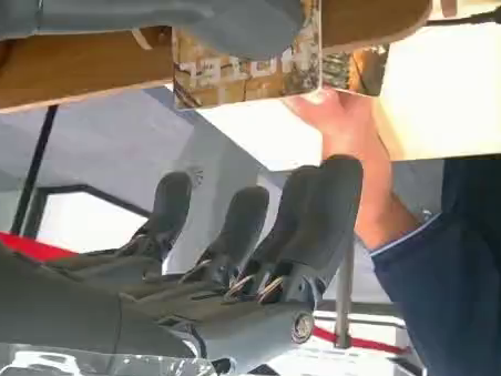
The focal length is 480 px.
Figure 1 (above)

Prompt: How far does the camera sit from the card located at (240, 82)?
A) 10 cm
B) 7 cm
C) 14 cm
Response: C

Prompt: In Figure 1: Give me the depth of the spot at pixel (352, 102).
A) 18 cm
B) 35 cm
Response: B

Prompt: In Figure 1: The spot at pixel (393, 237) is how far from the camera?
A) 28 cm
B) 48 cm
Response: B

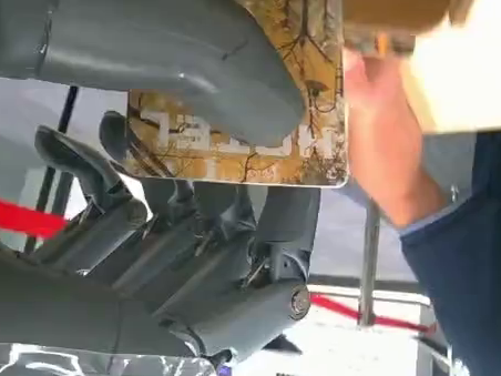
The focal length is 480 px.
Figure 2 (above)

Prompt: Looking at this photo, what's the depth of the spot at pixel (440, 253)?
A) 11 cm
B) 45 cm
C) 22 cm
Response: B

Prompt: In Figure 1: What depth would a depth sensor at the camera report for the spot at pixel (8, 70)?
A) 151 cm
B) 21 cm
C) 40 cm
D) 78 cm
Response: B

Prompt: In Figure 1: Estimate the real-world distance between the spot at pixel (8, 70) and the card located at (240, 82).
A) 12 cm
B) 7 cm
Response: A

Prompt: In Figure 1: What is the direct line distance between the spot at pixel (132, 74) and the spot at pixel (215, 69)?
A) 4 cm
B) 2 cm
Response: A

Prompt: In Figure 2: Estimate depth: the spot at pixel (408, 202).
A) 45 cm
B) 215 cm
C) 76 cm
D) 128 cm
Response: A

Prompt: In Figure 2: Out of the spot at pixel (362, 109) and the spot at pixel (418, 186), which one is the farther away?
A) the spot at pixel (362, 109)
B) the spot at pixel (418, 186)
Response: B

